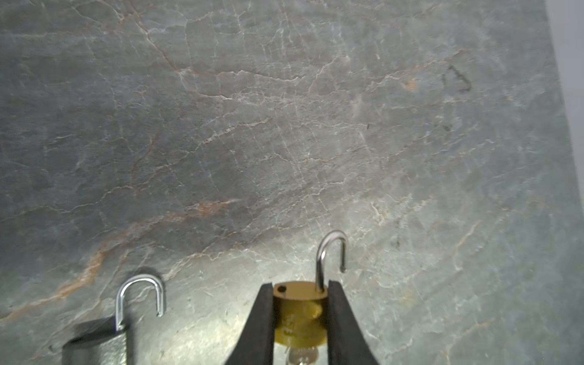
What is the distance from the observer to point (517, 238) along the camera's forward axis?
261 millimetres

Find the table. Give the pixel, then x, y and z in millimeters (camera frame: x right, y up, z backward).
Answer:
[284,126], at (-10, 44, -183)

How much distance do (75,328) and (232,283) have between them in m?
0.097

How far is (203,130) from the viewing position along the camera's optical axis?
16.3 cm

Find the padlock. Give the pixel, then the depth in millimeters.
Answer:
(299, 319), 75 millimeters

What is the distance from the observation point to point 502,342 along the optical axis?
0.779 ft

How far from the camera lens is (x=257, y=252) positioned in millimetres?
166

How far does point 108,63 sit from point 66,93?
0.032m

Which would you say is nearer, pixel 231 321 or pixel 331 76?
pixel 231 321

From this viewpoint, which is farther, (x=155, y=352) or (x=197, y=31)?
(x=197, y=31)

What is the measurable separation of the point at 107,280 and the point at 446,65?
0.383 meters

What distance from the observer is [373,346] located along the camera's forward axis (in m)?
0.188

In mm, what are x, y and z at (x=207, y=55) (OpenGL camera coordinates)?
(-72, 96, -169)

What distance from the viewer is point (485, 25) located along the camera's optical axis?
0.281 m

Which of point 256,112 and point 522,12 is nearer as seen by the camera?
point 256,112

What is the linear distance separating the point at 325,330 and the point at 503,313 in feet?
0.992

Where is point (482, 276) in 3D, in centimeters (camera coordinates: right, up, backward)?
(21.7, -10.4, -23.7)

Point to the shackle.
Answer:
(332,252)

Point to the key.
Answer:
(300,356)

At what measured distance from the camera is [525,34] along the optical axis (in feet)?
1.010

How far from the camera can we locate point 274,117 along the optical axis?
18.1 centimetres
